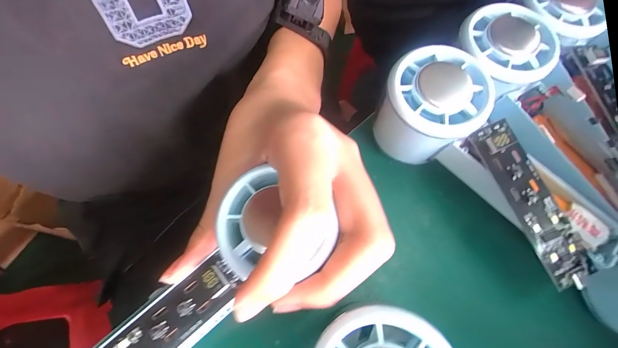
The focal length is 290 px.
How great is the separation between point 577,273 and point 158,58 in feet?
1.002

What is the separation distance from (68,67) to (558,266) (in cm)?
31.8

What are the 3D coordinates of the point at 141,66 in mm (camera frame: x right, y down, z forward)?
(-130, -84, 226)

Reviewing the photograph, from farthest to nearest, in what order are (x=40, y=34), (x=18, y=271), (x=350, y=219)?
(x=18, y=271)
(x=40, y=34)
(x=350, y=219)

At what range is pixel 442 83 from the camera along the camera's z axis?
156 mm

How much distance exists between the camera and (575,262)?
0.153m

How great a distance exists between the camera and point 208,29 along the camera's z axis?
0.755ft

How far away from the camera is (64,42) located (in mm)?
186

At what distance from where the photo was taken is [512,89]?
184 millimetres

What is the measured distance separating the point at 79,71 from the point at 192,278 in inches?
6.56

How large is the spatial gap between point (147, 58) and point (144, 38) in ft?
0.052

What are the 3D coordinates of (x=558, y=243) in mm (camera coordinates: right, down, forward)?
(130, 36, 152)

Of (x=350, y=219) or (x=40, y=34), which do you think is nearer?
(x=350, y=219)

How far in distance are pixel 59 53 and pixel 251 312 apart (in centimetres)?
20.6

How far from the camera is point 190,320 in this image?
0.451 feet

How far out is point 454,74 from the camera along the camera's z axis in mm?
160

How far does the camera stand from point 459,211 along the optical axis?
19.9cm

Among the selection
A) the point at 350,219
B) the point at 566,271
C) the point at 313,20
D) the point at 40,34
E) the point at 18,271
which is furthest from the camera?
the point at 18,271

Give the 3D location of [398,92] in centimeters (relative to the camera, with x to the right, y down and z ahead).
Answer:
(4.9, -4.4, 15.9)

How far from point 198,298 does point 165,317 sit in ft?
0.057

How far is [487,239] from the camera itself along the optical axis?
18.8cm

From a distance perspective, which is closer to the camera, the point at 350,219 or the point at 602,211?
the point at 350,219

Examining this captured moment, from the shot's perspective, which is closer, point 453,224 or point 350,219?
point 350,219
